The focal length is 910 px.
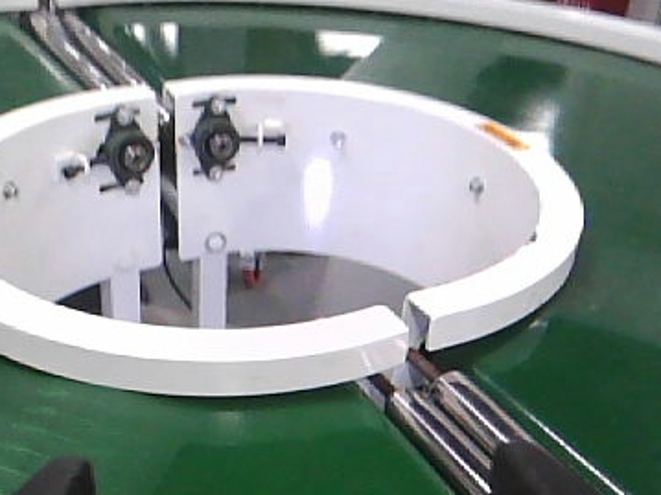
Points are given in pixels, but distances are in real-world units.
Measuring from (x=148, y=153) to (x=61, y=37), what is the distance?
417mm

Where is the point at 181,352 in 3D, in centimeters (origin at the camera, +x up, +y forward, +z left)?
(-7.5, 64.2, 10.6)

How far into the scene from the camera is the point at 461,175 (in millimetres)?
1080

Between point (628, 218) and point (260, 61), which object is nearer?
point (628, 218)

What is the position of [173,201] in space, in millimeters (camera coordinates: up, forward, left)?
(59, 1162, 200)

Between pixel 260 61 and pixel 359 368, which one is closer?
pixel 359 368

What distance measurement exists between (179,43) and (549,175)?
0.697m

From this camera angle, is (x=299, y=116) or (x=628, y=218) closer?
(x=628, y=218)

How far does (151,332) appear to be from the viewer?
0.655m

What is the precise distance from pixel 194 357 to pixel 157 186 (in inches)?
20.87

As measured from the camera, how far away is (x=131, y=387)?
64.9cm

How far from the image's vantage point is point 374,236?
1.178m

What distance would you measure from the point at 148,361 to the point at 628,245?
1.704 feet

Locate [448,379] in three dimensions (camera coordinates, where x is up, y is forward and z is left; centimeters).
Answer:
(-10.2, 70.2, -9.0)

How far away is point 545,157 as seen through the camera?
3.267 feet

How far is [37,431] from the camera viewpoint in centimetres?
61.1

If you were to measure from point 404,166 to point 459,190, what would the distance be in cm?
8.3

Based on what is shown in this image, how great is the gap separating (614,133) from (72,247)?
2.278 feet

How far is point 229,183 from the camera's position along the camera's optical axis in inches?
46.36

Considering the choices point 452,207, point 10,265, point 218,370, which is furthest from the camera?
point 452,207

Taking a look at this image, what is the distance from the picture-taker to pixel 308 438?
24.63 inches

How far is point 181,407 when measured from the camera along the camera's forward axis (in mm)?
642

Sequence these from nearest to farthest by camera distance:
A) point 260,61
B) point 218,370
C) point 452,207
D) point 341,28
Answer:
point 218,370
point 452,207
point 260,61
point 341,28
